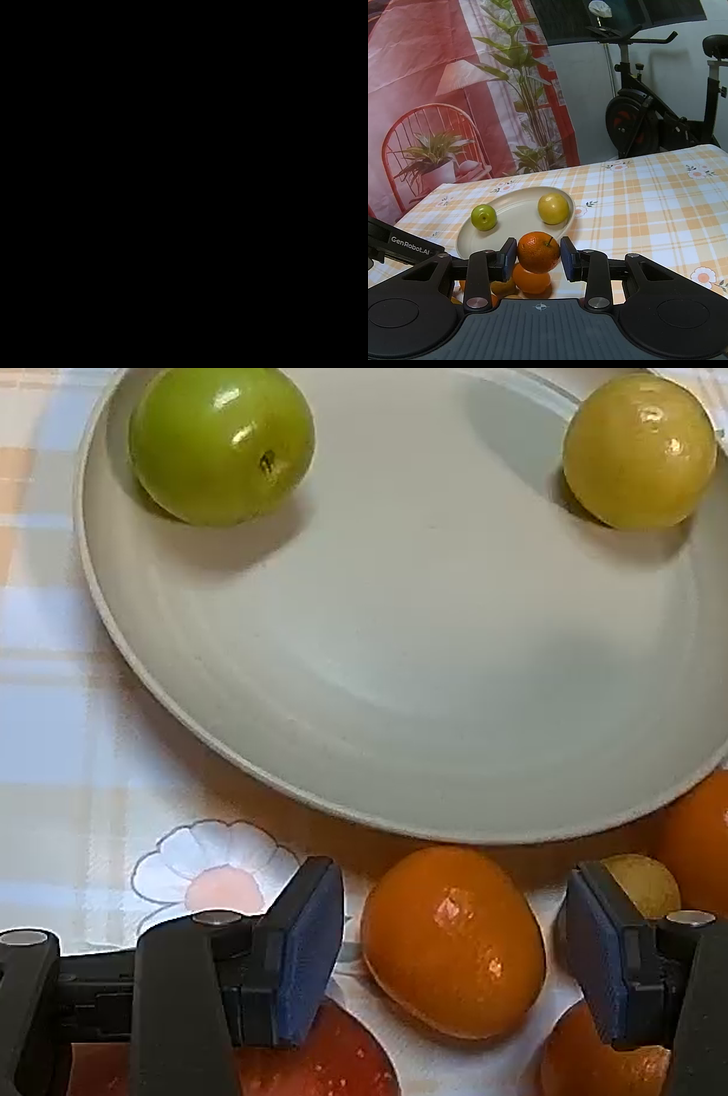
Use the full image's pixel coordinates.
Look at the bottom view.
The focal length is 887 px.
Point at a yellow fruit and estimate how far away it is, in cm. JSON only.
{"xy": [640, 451], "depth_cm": 24.3}
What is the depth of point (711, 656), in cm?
24.2
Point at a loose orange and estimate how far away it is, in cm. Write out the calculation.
Location: (453, 940)
Edge pixels: (388, 1001), (523, 895)
Span in the image = sqrt((523 - 388)^2 + (1001 - 895)^2) = 172 px
Actual span: about 3.3 cm
Distance = focal length * actual span / span in the image = 887 * 3.3 / 172 = 17.0 cm
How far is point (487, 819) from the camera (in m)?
0.194
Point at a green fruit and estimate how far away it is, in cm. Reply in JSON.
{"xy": [221, 435], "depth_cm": 20.3}
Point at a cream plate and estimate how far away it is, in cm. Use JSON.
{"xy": [350, 720], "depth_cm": 21.5}
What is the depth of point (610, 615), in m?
0.252
